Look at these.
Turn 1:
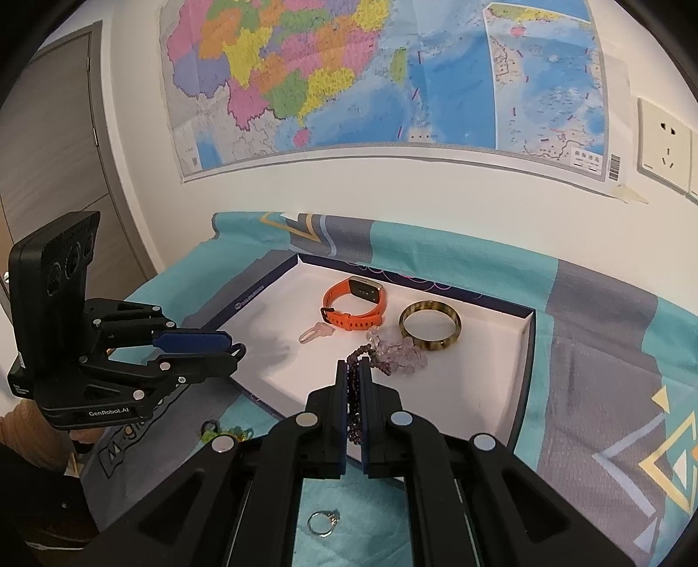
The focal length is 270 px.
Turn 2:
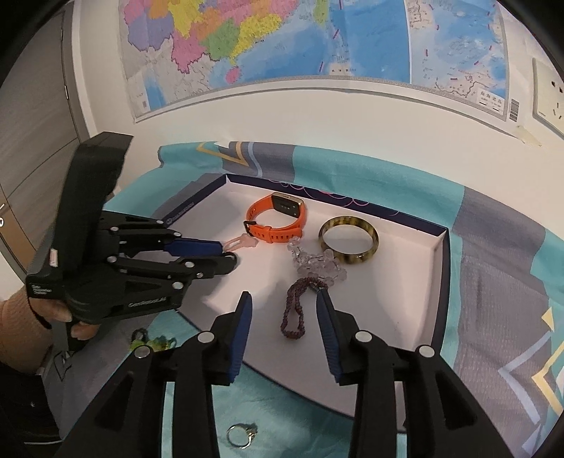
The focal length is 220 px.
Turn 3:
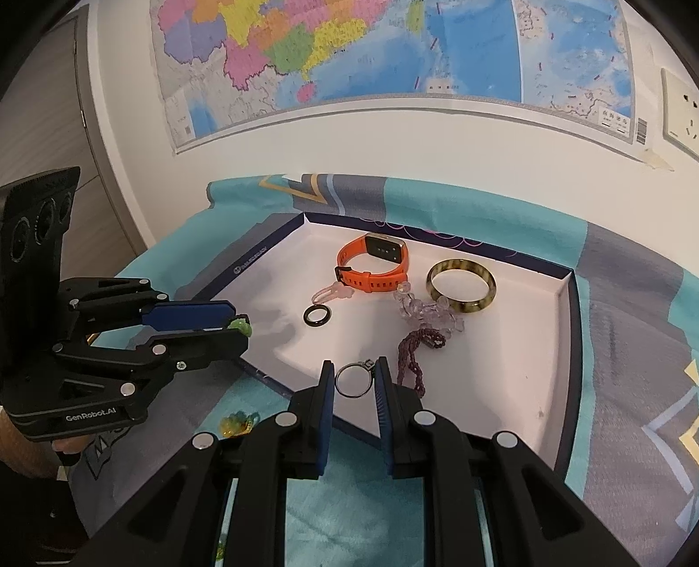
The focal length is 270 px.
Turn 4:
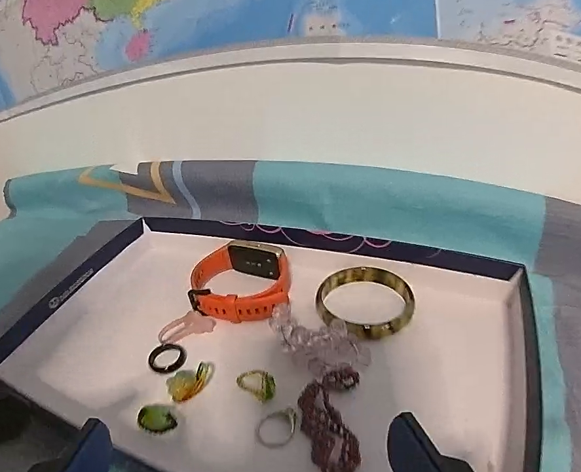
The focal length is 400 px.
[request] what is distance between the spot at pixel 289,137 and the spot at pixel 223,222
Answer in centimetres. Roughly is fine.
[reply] 11 centimeters.
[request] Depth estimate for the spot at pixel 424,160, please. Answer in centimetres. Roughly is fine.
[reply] 32 centimeters.
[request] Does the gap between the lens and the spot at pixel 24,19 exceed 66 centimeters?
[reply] Nope.
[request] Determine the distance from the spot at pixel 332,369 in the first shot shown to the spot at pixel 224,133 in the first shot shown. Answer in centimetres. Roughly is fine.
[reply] 51 centimeters.
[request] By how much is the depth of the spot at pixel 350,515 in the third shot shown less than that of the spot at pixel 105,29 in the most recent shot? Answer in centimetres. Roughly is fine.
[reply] 26 centimeters.
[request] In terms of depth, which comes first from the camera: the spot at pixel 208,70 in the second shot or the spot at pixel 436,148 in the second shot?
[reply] The spot at pixel 436,148 in the second shot.
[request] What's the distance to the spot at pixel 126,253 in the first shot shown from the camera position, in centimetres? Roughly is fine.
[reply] 103 centimeters.
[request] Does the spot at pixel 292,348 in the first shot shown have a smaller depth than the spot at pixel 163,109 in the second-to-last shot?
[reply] Yep.
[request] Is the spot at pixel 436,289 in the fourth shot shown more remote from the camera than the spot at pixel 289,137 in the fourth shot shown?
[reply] Nope.
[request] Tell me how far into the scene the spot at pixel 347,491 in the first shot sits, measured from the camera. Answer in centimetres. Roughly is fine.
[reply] 15 centimeters.
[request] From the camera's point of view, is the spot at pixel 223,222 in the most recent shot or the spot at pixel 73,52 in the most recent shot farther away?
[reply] The spot at pixel 73,52 in the most recent shot.
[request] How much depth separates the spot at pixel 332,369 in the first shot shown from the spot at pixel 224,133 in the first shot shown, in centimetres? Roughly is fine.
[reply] 19 centimeters.
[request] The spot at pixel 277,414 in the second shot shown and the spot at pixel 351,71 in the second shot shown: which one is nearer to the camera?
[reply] The spot at pixel 277,414 in the second shot shown.
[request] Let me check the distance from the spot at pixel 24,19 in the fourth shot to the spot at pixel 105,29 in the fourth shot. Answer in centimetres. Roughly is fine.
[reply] 15 centimeters.
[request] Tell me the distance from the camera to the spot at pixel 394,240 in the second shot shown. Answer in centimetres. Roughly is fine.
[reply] 21 centimeters.
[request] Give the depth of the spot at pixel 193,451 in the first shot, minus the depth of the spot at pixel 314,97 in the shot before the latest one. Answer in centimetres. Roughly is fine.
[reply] -14 centimeters.
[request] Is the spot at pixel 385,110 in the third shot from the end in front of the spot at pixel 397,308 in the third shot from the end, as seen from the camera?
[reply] Nope.
